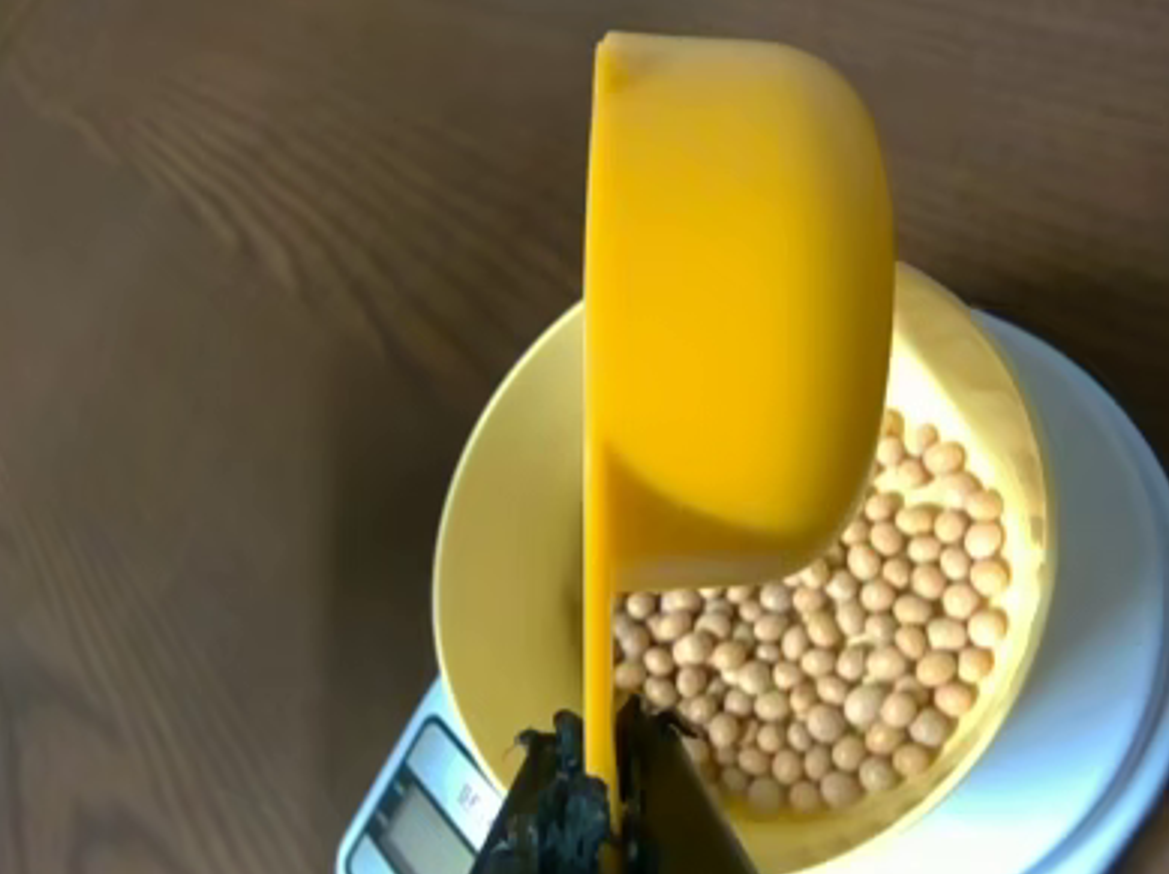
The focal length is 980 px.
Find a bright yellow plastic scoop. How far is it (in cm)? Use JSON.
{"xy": [737, 190], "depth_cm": 9.5}
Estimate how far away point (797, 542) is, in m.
0.098
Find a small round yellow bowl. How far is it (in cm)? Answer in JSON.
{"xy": [509, 527], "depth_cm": 21.2}
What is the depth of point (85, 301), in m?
0.518
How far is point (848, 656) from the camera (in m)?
0.187
